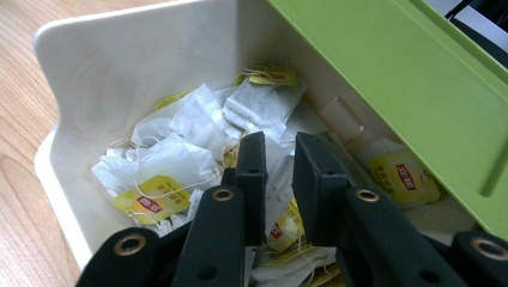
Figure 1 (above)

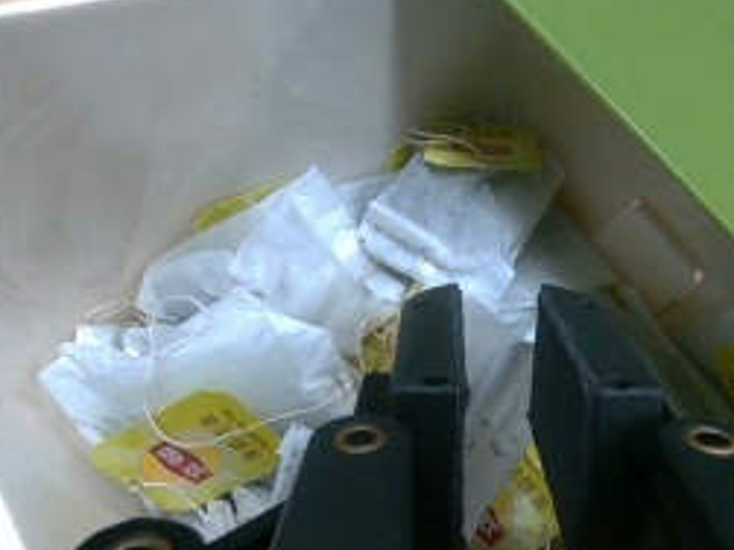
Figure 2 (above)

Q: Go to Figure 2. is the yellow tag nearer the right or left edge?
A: Left
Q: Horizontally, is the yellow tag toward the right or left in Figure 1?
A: Left
